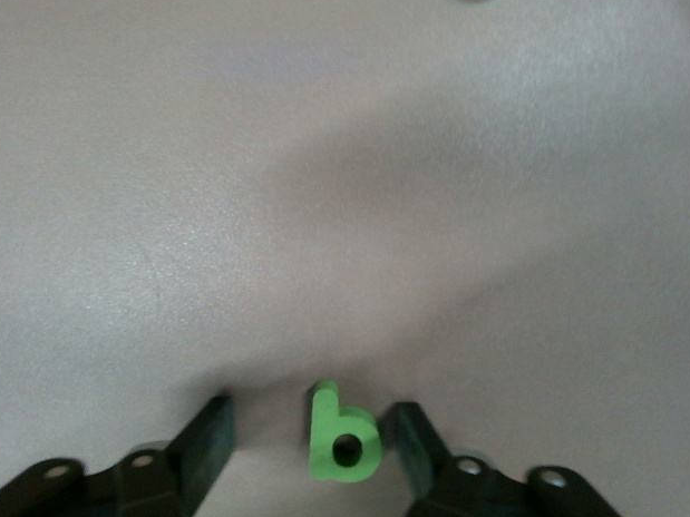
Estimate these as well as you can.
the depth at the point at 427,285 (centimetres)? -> 14.2 centimetres
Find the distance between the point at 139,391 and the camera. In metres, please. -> 0.147 metres
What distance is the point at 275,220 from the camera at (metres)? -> 0.140 metres
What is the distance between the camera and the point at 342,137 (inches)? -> 5.4 inches
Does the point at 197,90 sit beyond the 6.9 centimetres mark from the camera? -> yes
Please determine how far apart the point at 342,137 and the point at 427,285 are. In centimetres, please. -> 5.5 centimetres
